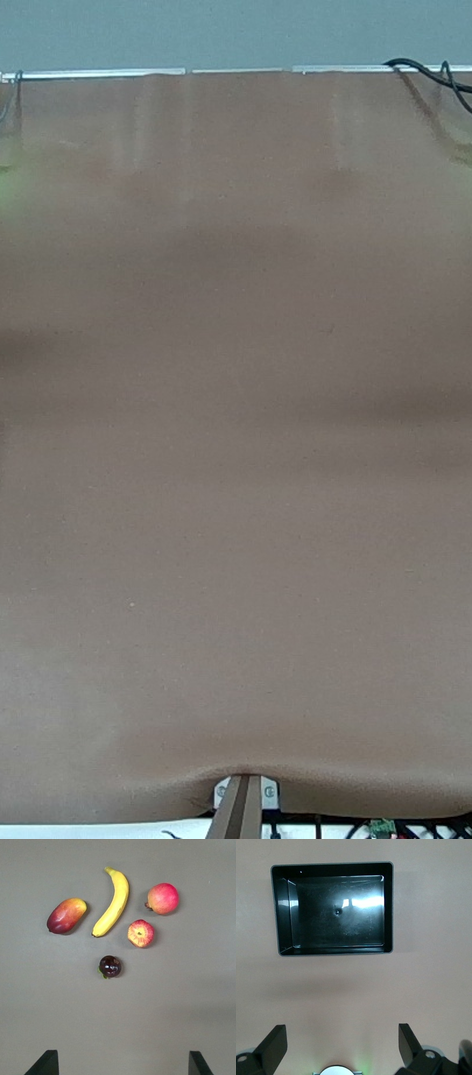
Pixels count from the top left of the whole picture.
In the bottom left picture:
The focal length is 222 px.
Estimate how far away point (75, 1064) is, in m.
0.681
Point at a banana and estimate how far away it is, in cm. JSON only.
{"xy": [112, 901], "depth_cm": 58.4}
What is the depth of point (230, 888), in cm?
59.4
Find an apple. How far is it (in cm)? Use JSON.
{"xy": [140, 933], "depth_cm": 56.1}
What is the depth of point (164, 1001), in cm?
64.1
